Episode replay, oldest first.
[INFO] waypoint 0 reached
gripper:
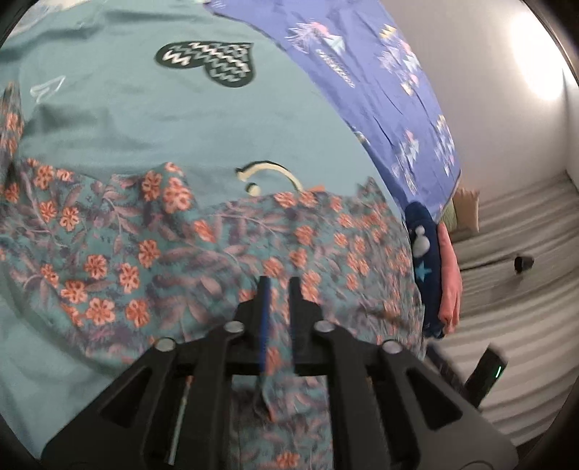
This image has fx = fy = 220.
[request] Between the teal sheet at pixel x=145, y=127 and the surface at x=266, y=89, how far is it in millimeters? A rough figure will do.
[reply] 180 millimetres
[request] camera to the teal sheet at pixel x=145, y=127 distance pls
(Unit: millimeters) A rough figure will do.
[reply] 167 millimetres
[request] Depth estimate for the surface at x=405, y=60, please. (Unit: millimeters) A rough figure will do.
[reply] 696 millimetres
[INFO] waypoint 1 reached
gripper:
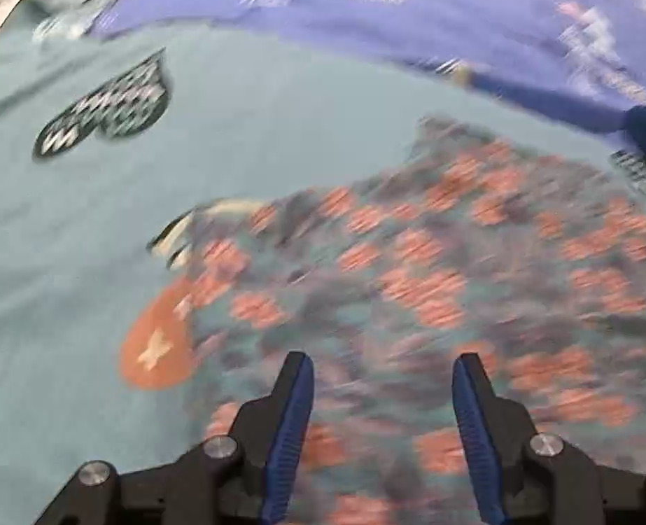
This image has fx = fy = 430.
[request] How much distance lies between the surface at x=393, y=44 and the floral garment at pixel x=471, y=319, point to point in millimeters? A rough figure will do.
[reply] 499 millimetres
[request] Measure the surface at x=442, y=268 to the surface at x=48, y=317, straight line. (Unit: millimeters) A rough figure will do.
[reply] 216 millimetres
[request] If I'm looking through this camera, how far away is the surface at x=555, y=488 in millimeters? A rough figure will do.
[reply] 59 millimetres
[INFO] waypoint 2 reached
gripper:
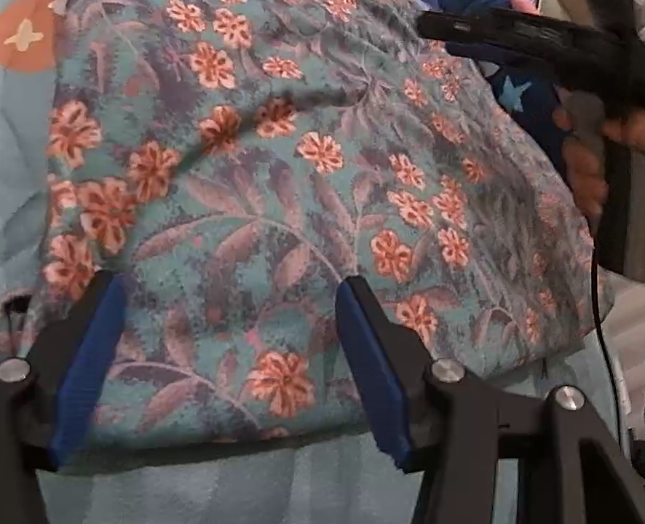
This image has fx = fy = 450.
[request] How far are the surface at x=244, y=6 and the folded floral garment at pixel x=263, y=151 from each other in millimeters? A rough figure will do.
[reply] 79 millimetres
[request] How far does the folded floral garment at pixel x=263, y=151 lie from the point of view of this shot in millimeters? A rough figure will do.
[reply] 140 millimetres
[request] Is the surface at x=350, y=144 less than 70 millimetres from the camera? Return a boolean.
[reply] false
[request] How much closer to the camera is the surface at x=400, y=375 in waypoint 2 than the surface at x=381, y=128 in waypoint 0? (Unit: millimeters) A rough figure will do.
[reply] 582 millimetres
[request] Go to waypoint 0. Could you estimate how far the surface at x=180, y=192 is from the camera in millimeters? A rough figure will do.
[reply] 123 millimetres
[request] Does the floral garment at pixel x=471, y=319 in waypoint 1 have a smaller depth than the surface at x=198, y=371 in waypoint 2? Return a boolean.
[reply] false
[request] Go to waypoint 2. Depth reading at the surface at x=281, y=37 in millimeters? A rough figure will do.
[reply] 173 millimetres
